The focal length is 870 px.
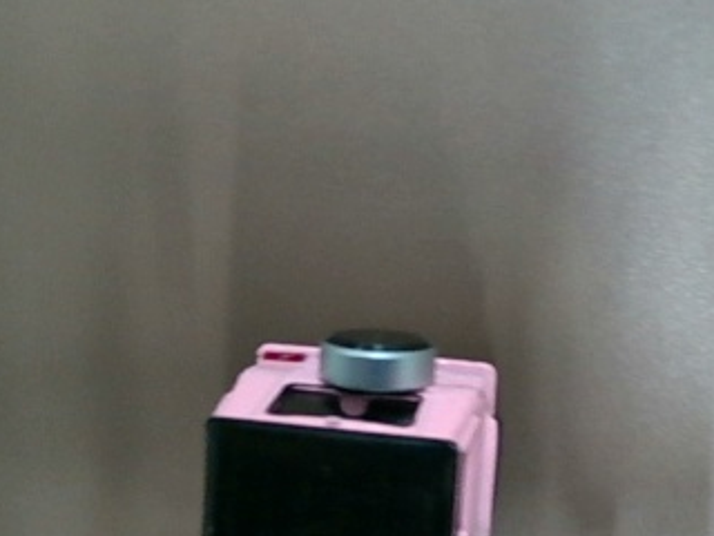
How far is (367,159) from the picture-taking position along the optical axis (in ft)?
0.603

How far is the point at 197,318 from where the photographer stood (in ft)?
0.640

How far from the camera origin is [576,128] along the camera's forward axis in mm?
174

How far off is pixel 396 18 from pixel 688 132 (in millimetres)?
64

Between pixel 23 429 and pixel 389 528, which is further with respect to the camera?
pixel 23 429

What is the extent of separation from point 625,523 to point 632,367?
0.034 m

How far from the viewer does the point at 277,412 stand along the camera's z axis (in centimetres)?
13.9

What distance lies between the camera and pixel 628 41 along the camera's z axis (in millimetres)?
170

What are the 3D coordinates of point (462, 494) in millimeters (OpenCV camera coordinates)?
(17, 37, 138)

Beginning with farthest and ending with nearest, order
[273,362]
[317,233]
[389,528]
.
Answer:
[317,233], [273,362], [389,528]

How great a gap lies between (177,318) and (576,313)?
8.7 cm

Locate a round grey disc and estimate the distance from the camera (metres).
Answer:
[375,362], 0.145 metres

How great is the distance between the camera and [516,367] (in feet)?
0.593

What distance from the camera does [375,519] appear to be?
0.436ft

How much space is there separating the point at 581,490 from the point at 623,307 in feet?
0.132

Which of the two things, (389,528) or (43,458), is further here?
(43,458)

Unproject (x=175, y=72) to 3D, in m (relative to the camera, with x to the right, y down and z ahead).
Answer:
(-0.038, -0.042, 0.191)

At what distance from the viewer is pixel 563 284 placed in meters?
0.177
